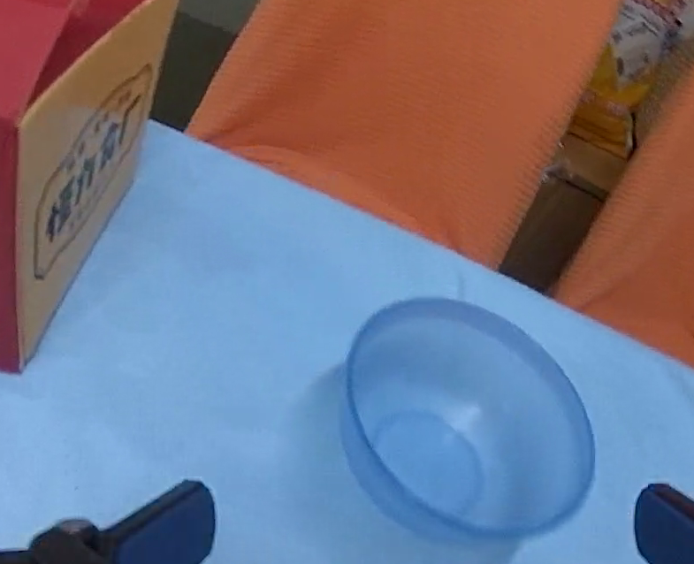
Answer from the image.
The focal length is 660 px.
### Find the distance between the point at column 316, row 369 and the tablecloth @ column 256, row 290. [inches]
1.7

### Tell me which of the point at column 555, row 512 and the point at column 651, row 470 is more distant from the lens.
point at column 651, row 470

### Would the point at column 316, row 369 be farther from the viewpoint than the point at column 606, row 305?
No.

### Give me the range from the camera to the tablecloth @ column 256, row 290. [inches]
10.9

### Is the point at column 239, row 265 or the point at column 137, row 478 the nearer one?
point at column 137, row 478

